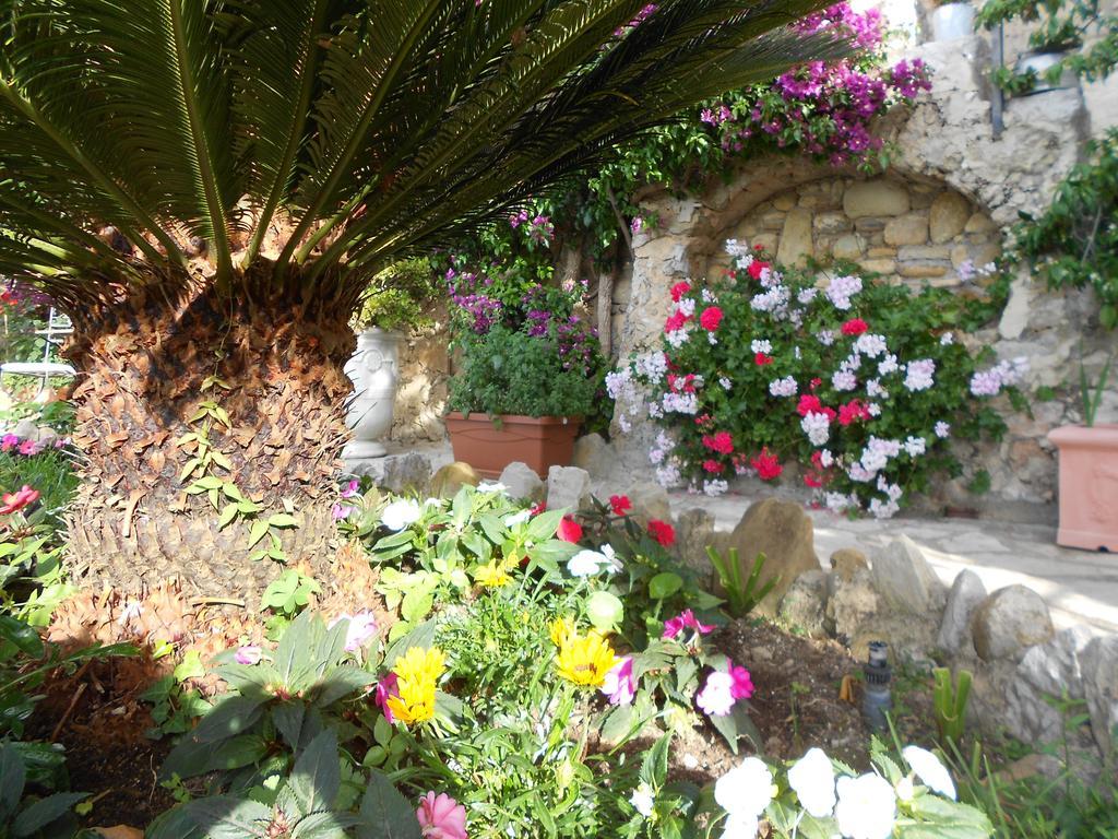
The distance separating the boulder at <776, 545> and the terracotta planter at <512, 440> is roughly 169 centimetres.
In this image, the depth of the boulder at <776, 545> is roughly 206 centimetres.
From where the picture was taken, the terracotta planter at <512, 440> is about 356 centimetres away.
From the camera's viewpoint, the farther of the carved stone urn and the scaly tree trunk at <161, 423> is the carved stone urn.
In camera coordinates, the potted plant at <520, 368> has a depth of 355 centimetres.
